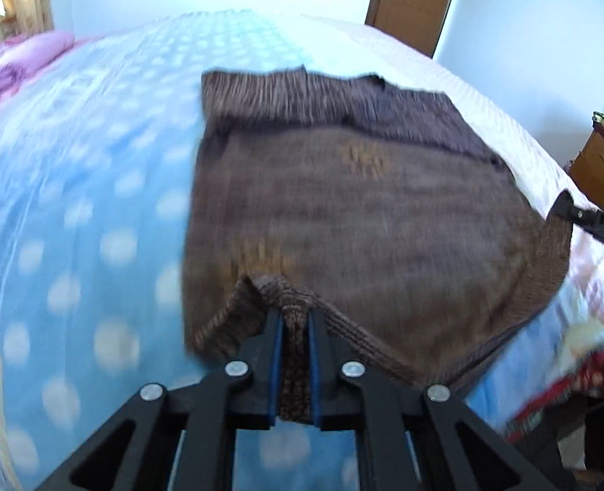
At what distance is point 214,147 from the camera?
0.814 ft

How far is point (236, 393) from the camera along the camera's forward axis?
6.6 centimetres

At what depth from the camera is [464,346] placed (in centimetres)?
17.4

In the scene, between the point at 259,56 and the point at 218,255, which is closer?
the point at 218,255

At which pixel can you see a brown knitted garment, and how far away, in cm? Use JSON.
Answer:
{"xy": [348, 209], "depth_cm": 22.2}

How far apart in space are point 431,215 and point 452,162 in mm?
123

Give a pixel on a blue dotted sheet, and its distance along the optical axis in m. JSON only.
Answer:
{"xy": [77, 209], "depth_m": 0.180}

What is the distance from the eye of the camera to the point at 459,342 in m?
0.18

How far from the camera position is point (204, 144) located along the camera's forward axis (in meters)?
0.24

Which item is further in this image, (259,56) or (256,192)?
(259,56)

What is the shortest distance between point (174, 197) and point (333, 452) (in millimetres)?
217

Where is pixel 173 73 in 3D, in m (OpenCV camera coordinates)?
(-0.230, -0.311, 0.388)

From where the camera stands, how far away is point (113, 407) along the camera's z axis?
0.362ft

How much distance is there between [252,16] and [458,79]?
82.9 cm

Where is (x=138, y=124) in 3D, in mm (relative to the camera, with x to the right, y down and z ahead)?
(-199, -149, 273)

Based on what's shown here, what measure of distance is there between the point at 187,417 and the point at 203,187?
0.617 ft

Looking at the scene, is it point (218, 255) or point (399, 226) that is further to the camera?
point (399, 226)

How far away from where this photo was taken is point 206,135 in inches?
9.66

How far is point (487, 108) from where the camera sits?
0.54 metres
